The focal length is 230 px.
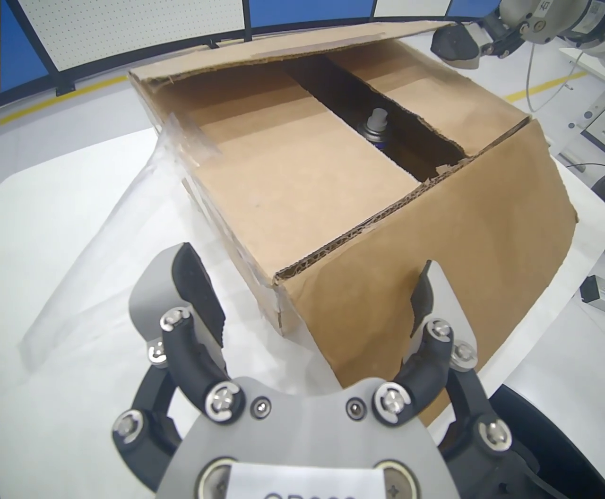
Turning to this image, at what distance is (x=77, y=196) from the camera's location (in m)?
0.31

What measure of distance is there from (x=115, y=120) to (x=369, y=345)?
1.94 meters

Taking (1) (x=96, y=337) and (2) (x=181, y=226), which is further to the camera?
(2) (x=181, y=226)

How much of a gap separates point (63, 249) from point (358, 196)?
0.37 m

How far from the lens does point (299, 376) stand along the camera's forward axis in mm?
226

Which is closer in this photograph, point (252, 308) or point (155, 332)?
point (155, 332)

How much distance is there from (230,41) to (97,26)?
954 mm

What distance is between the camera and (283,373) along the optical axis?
22.7 centimetres

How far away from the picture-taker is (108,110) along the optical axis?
1.37m

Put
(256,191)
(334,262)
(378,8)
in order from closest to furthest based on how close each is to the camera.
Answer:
(334,262) → (256,191) → (378,8)

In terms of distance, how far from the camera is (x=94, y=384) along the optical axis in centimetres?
20.6

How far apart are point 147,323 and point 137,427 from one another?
0.03 meters

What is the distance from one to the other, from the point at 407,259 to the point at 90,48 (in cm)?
246.3

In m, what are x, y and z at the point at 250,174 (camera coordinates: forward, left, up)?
(0.137, 0.034, 0.047)

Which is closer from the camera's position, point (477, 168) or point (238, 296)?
point (477, 168)

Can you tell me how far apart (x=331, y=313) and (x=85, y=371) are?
0.888 feet

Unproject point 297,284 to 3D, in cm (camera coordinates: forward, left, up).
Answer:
(10.2, 0.4, -1.5)

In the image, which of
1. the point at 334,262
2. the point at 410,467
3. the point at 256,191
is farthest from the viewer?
the point at 256,191

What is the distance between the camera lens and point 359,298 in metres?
0.11

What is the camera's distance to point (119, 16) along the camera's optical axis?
4.387 ft

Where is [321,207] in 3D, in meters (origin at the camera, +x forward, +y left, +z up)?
(0.126, -0.008, 0.024)

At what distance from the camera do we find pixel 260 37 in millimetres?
1896

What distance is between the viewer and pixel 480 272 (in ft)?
0.47
